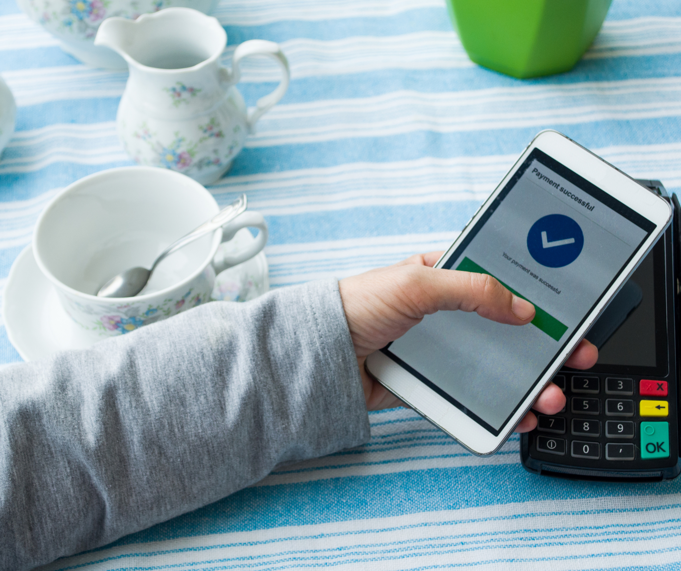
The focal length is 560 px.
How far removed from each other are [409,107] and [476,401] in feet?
0.97

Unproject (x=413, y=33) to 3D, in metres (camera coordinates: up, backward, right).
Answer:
(0.26, -0.57, 0.07)

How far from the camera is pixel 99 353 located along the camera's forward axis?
312 mm

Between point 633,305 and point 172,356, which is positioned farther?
point 633,305

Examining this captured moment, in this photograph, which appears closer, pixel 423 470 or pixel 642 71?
pixel 423 470

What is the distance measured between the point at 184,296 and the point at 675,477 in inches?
12.2

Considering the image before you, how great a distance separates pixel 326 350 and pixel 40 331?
207 millimetres

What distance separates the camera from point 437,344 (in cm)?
34

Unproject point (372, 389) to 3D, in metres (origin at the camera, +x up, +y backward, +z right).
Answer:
(-0.07, -0.37, 0.02)

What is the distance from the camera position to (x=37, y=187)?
467 mm

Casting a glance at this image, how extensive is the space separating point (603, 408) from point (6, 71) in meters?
0.59

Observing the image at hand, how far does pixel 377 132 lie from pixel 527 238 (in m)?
0.21

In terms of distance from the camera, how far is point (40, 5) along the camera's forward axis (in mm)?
469

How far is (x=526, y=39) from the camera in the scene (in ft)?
1.60

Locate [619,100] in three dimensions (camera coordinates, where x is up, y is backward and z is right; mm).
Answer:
(170, -515, 257)

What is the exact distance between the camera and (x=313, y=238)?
446 mm

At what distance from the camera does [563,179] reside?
0.34 m

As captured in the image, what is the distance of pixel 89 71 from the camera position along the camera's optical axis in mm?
536

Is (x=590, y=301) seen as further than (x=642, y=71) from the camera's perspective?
No

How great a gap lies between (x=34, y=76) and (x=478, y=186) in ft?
1.40

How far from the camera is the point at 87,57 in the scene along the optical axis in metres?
0.52

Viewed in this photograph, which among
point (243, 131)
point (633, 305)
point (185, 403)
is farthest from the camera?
point (243, 131)

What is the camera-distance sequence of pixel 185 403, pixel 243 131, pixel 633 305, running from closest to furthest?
pixel 185 403
pixel 633 305
pixel 243 131
